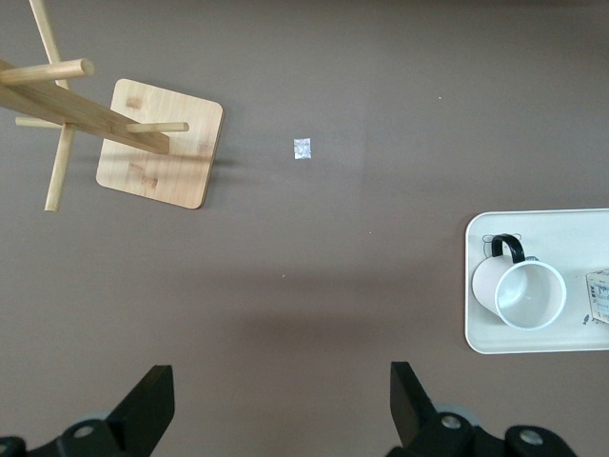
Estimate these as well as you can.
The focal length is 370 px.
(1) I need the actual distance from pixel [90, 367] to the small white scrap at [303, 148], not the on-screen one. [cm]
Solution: 47.5
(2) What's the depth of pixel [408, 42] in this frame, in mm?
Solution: 536
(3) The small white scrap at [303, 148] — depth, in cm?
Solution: 54.8
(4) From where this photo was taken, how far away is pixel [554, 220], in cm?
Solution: 55.6
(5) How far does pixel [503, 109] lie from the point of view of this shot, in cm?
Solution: 54.3
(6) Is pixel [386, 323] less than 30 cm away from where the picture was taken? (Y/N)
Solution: N
